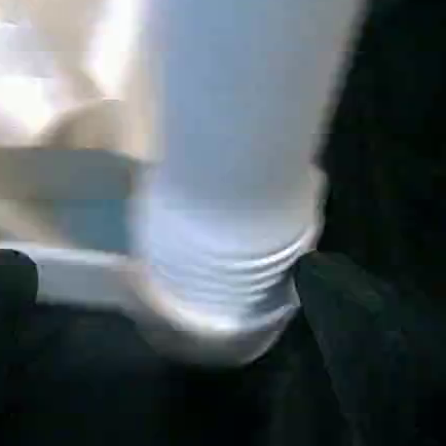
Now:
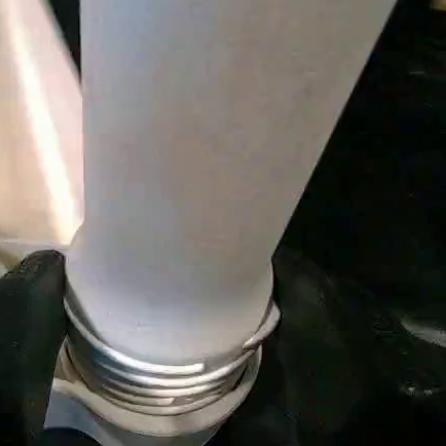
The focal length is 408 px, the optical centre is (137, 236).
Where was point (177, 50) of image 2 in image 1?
out of view
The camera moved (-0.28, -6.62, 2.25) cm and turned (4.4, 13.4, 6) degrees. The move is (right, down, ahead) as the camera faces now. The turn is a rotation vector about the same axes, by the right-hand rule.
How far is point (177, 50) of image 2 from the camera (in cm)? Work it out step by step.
Same point in image 1: out of view, so can't triangulate
Estimated depth ≈ 5.0 cm
